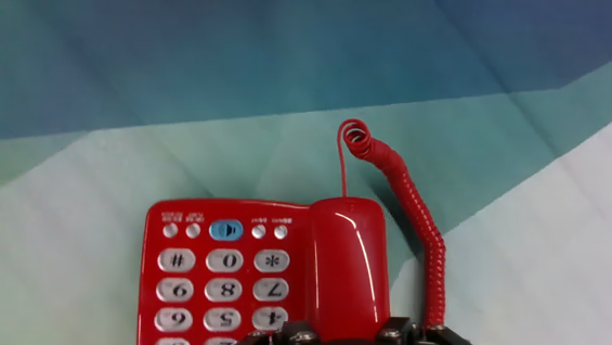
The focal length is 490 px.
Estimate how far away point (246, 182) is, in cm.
34.6
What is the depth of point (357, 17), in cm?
34.4
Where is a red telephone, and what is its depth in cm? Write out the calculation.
Position in the image: (256, 264)
Edge pixels: (141, 285), (429, 214)
Apparent span = sqrt((429 - 141)^2 + (285 - 214)^2) = 297 px
Physical span ≈ 19.6 cm
Depth = focal length * physical span / apparent span = 490 * 19.6 / 297 = 32.3 cm
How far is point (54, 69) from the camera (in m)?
0.328
